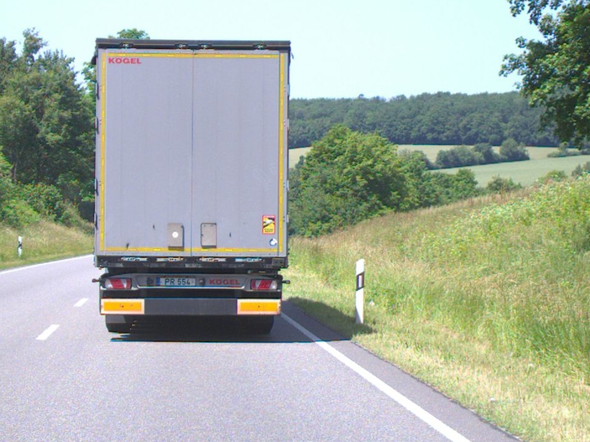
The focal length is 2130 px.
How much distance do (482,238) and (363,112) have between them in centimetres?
2592

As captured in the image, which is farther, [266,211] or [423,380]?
[266,211]

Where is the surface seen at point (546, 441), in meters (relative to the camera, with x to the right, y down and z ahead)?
(1.80, 1.57, 15.29)

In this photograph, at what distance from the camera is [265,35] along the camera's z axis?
88.5 feet

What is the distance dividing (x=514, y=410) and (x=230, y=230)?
33.0 ft

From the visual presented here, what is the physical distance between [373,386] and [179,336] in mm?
9421

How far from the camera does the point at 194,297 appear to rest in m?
28.3

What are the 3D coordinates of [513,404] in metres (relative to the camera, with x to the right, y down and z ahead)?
(1.83, 1.53, 17.99)

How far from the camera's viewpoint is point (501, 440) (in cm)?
1552

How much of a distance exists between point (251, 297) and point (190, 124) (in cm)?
261

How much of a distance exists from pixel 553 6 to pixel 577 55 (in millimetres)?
1335

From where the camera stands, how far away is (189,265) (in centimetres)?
2705

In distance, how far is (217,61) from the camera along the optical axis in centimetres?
2702

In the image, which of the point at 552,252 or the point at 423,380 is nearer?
the point at 423,380

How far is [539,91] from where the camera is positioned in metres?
42.1

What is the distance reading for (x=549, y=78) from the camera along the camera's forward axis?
41948 millimetres

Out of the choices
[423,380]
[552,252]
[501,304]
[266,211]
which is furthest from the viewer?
[552,252]

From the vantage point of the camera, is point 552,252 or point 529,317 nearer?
point 529,317

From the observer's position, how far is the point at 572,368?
2382cm

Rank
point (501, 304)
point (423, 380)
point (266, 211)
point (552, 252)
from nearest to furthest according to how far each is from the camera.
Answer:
point (423, 380) → point (266, 211) → point (501, 304) → point (552, 252)

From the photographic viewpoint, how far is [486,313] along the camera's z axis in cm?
3125

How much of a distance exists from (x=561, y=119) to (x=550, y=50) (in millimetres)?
2090

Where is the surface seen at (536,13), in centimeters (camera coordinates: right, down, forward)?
(454, -387, 4047)
